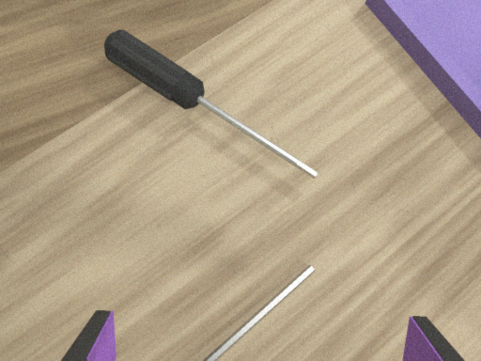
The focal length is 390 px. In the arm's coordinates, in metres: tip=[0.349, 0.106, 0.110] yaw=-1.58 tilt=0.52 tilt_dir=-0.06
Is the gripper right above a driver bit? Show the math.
Driver bit: pixel (260, 314)
Where the gripper would land: (253, 325)
Error right in the image ≈ 0.003 m
Error up in the image ≈ 0.004 m
Image right, in the arm's axes = (cos(yaw), sin(yaw)) = (cos(-1.58), sin(-1.58)) = (-0.009, -1.000)
Image up, in the arm's axes = (-sin(yaw), cos(yaw)) = (1.000, -0.009)
Move = error right × image right + error up × image up = 0.003 × (-0.009, -1.000) + 0.004 × (1.000, -0.009) = (0.004, -0.003) m
New position = tip + move = (0.349, 0.106) + (0.004, -0.003) = (0.353, 0.103) m
Length of the move = √(0.004² + (-0.003)²) = 0.005 m
Lined up (within 0.02 m)? 0.005 < 0.02, so yes
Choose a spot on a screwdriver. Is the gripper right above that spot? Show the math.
Screwdriver: pixel (178, 85)
Where the gripper would land: (253, 325)
Error right in the image ≈ -0.036 m
Error up in the image ≈ 0.103 m
Image right, in the arm's axes = (cos(yaw), sin(yaw)) = (cos(-1.58), sin(-1.58)) = (-0.009, -1.000)
Image up, in the arm's axes = (-sin(yaw), cos(yaw)) = (1.000, -0.009)
Move = error right × image right + error up × image up = -0.036 × (-0.009, -1.000) + 0.103 × (1.000, -0.009) = (0.103, 0.035) m
New position = tip + move = (0.349, 0.106) + (0.103, 0.035) = (0.452, 0.141) m
Length of the move = √(0.103² + 0.035²) = 0.109 m
Lined up (within 0.02 m)? 0.109 ≥ 0.02, so no
